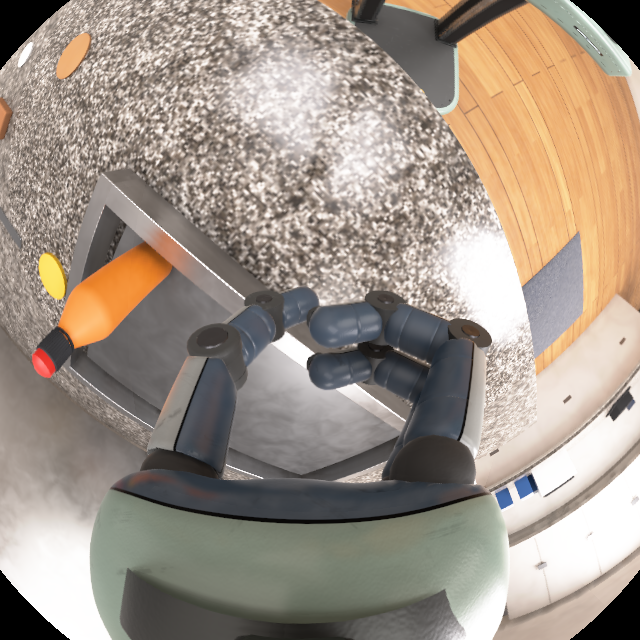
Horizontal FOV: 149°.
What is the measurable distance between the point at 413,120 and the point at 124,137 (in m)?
0.375

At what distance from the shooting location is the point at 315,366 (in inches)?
3.75

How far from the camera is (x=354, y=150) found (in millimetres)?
233

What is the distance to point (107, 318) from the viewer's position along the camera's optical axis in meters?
0.162

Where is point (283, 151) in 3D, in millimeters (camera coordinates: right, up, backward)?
(-42, 193, -232)

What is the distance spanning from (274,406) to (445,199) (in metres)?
0.456

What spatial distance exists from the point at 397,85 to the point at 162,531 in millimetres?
364

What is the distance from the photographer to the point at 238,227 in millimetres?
280

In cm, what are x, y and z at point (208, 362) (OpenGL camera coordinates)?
(-3.5, -1.3, -7.0)

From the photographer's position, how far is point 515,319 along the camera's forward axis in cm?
37.9

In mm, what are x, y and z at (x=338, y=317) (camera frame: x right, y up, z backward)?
(6, 1, -81)

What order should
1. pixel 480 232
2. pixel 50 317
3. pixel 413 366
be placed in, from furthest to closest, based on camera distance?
pixel 50 317
pixel 480 232
pixel 413 366

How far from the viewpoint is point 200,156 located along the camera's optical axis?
0.736 ft

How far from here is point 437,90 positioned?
1.906 ft

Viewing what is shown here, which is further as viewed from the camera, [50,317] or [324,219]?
[50,317]

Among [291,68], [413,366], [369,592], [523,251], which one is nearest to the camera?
[369,592]

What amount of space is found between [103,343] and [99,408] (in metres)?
0.395

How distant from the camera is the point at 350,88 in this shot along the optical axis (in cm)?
18.8

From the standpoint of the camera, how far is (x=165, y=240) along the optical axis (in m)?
0.224

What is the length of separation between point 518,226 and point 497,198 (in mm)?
276

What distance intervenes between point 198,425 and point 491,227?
1.313ft

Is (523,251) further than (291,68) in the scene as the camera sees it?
Yes
